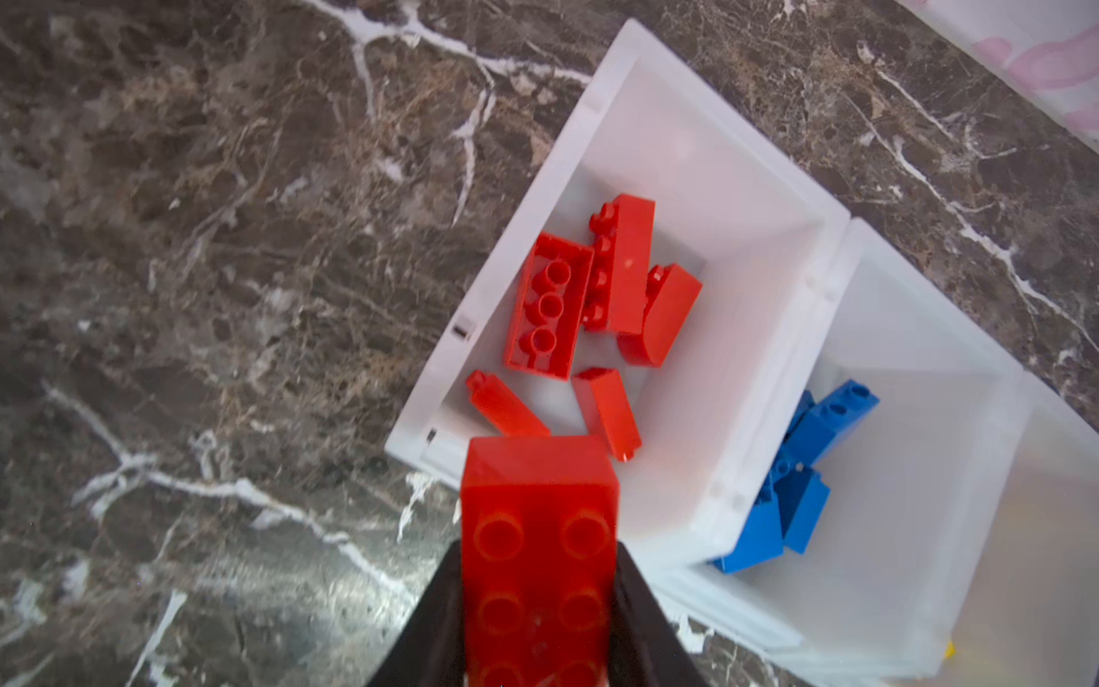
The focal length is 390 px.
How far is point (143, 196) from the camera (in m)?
0.17
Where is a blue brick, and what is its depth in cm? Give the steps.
Pixel: (803, 492)
Edge pixels: (782, 535), (811, 469)
Size in the image = √((811 − 782)² + (535 − 469)²) = 72 px
Real size ≈ 3.7 cm
Distance = focal length × real size / size in the image = 390 × 3.7 / 72 = 20.0 cm
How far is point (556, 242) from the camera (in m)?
0.19
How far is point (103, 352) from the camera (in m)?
0.17
